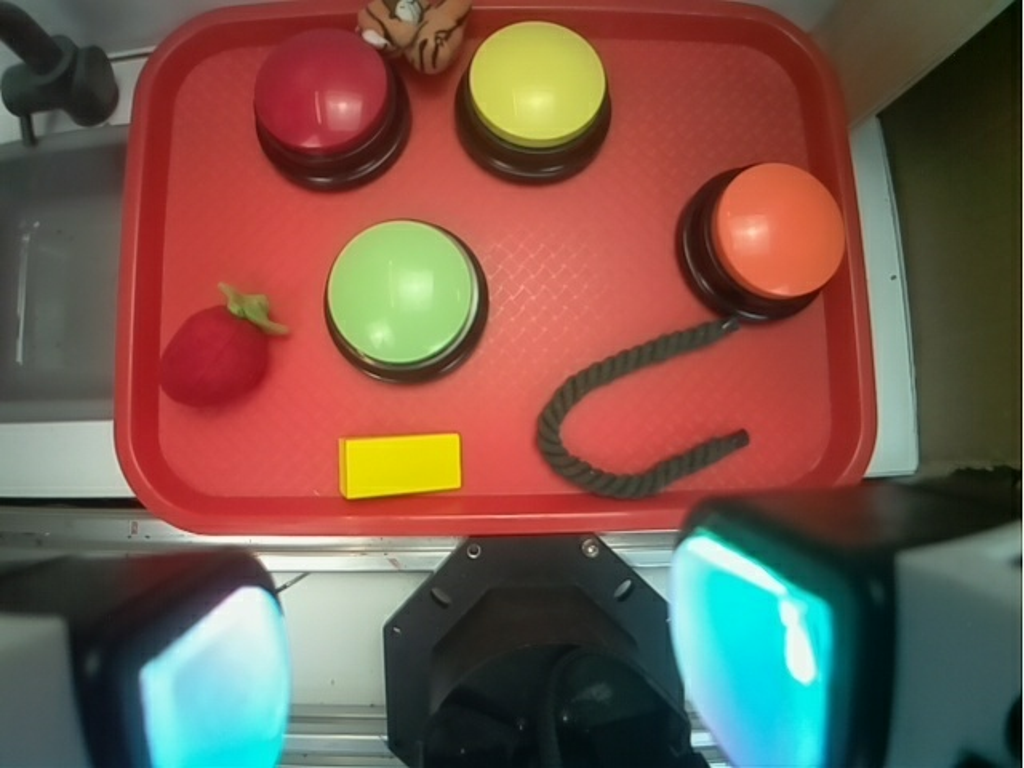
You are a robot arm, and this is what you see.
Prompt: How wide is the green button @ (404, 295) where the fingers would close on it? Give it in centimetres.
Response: 8.0 cm

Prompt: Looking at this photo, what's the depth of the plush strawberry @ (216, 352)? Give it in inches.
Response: 9.8 in

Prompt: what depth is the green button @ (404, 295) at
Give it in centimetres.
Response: 25.5 cm

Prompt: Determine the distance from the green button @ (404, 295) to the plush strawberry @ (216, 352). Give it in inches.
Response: 3.7 in

